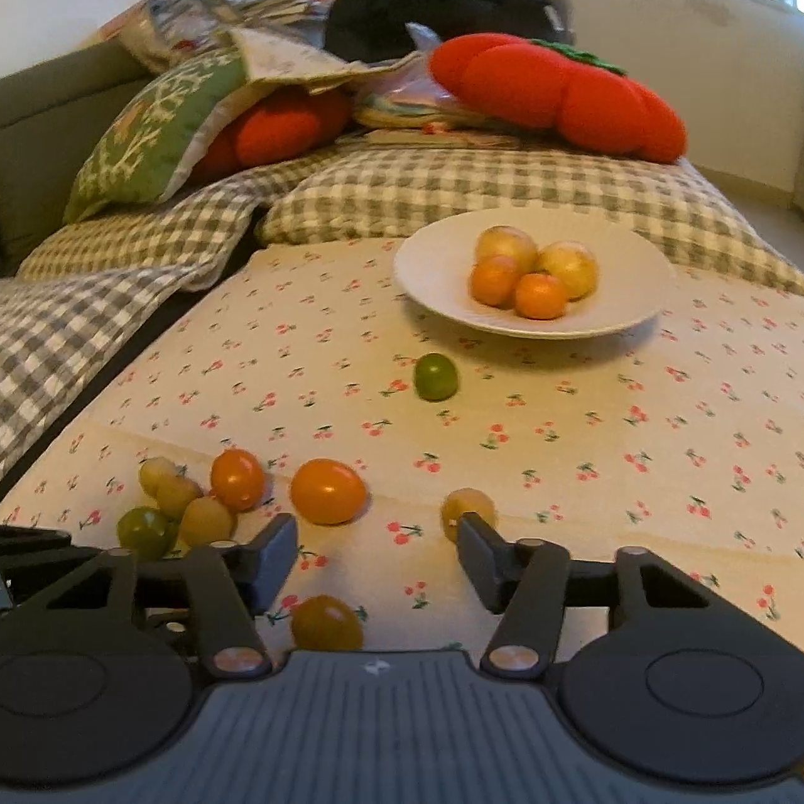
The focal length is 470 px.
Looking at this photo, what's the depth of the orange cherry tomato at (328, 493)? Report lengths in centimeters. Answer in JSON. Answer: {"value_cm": 22.1}
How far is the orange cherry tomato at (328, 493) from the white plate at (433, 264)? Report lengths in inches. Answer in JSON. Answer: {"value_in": 8.7}
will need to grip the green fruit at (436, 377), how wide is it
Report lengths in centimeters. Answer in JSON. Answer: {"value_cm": 2.7}
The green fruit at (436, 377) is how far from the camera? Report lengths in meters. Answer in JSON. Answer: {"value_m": 0.278}
